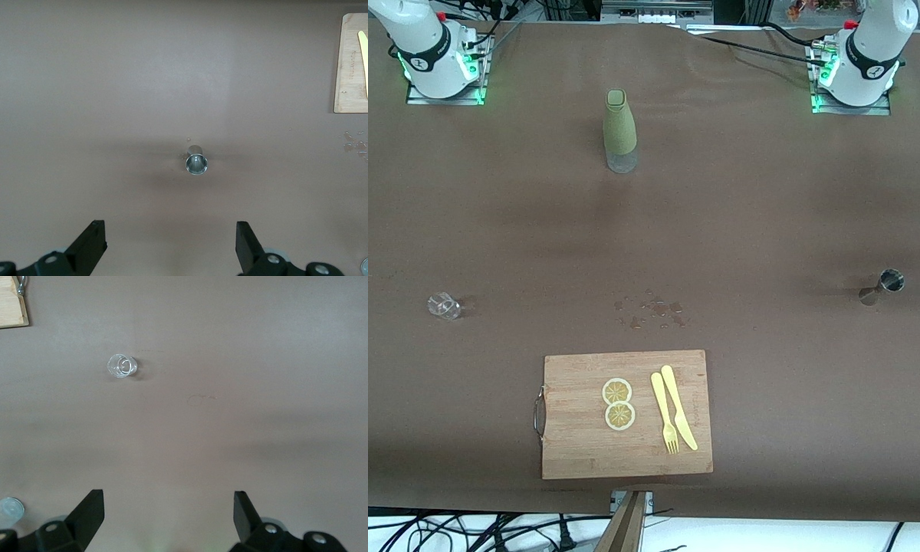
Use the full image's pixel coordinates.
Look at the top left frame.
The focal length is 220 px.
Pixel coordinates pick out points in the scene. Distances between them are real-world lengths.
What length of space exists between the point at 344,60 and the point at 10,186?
3.048 ft

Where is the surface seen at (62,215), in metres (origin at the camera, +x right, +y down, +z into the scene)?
(-0.346, 0.212, 0.622)

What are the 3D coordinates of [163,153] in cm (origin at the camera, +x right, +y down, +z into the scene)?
(-5.9, 3.5, 59.4)

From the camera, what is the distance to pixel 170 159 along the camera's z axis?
59.6 centimetres

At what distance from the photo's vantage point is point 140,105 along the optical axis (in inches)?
22.45

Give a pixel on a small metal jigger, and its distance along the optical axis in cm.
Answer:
[196, 163], 48.8 cm

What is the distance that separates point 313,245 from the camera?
2.125ft

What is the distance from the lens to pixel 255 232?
637 millimetres

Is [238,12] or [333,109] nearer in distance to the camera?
[238,12]

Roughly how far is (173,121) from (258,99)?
22.6 cm

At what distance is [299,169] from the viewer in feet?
1.985

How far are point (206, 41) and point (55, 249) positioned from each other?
0.711 metres

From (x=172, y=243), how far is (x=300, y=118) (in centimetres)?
49.4

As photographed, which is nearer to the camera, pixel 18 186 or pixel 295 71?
pixel 295 71

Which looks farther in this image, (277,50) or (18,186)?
(18,186)

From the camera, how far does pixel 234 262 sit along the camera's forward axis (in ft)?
2.146

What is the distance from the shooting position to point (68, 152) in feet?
1.936

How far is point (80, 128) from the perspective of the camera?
579 mm
